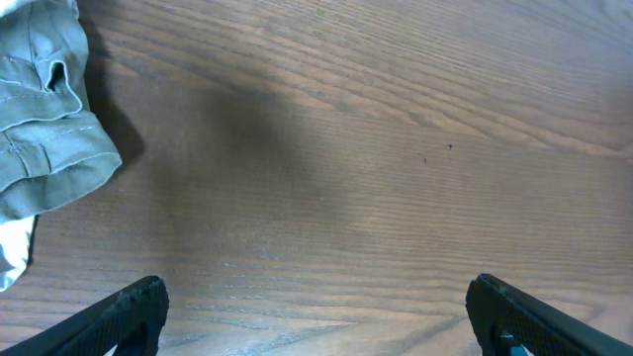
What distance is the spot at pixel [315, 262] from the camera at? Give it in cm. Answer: 25.2
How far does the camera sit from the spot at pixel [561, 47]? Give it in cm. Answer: 45.0
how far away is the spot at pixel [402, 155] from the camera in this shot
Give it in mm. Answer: 307
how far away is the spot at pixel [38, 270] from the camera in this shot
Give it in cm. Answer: 19.2
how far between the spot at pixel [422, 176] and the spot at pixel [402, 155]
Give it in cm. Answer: 2.9
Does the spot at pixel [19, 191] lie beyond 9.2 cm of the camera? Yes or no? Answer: yes
